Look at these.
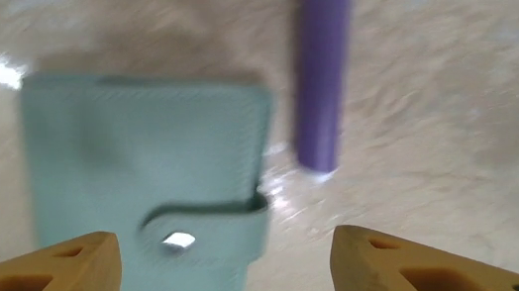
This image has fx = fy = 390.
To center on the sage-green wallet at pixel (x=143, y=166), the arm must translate left.
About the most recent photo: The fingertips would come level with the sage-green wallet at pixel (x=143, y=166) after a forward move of 31 mm.
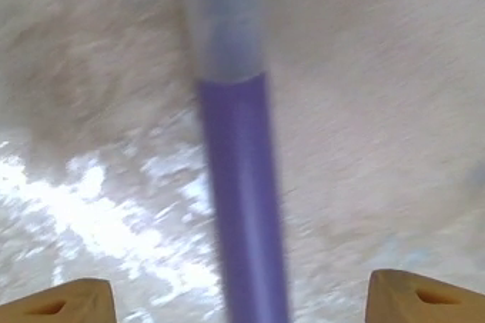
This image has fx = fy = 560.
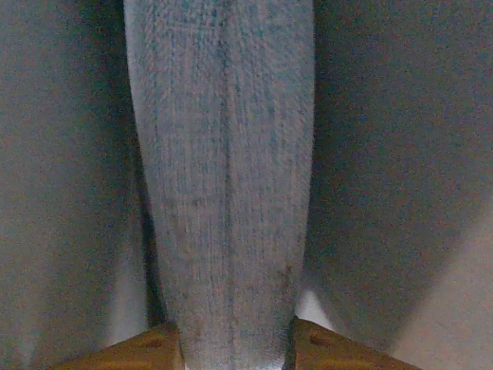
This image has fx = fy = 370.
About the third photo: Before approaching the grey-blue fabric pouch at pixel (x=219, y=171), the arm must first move 3 mm left and 48 mm up.
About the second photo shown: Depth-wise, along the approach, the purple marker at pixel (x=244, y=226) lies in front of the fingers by 30 mm.
